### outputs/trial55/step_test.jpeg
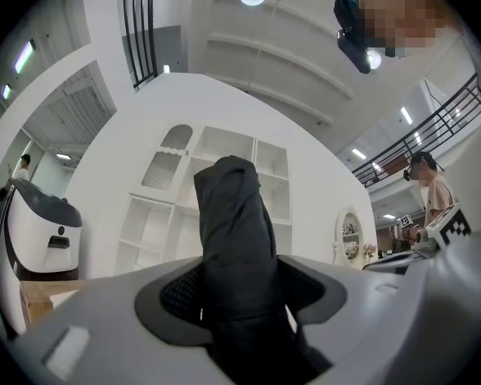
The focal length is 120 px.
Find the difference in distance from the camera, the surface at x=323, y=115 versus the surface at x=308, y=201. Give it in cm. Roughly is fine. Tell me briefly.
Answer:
312 cm, approximately.
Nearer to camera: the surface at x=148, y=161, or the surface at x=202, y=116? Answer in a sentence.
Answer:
The nearer one is the surface at x=148, y=161.
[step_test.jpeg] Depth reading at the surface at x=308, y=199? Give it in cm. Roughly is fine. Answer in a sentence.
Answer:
I'd say 113 cm.
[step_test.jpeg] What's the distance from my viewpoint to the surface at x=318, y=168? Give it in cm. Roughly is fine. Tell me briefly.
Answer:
137 cm or so.
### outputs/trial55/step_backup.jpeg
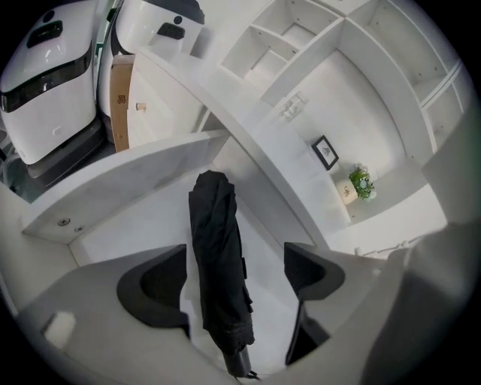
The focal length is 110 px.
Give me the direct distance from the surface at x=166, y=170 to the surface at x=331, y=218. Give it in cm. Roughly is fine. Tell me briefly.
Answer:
About 30 cm.
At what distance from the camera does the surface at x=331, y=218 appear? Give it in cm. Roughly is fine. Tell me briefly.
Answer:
Depth: 19 cm.
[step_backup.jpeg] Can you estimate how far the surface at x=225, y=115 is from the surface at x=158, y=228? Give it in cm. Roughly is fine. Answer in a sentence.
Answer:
My estimate is 17 cm.
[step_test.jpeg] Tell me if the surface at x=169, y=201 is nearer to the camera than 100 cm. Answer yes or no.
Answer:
yes
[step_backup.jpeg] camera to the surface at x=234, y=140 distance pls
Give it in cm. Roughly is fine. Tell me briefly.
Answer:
Close to 19 cm.
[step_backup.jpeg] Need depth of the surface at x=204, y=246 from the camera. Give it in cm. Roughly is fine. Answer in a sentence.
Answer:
The camera is 12 cm from the surface at x=204, y=246.
